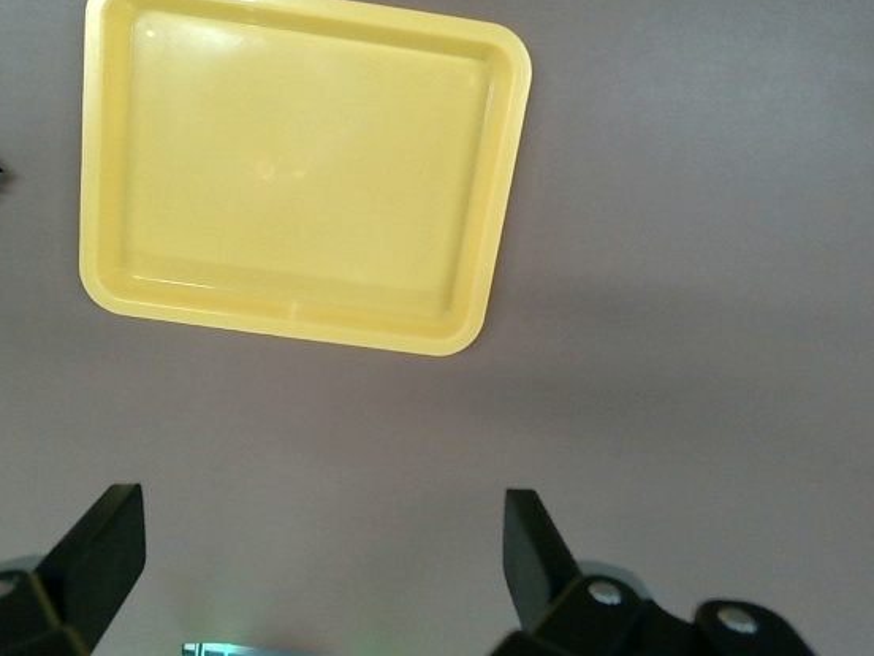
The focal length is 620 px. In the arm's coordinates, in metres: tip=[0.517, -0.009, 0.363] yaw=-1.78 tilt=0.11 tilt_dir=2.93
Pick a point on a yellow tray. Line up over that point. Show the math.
Yellow tray: pixel (273, 324)
Spot straight below the gripper: (354, 250)
Offset right in the image: about -0.068 m
Offset up in the image: about -0.056 m
Image right, in the arm's axes = (cos(yaw), sin(yaw)) = (cos(-1.78), sin(-1.78)) = (-0.208, -0.978)
Image up, in the arm's axes = (-sin(yaw), cos(yaw)) = (0.978, -0.208)
Move = offset right * image right + offset up * image up = -0.068 * (-0.208, -0.978) + (-0.056) * (0.978, -0.208) = (-0.041, 0.078) m
New position = tip + move = (0.517, -0.009) + (-0.041, 0.078) = (0.476, 0.069) m
Distance to move = sqrt((-0.041)^2 + 0.078^2) = 0.088 m
Lined up before the move (within 0.02 m)? 0.088 >= 0.02, so no
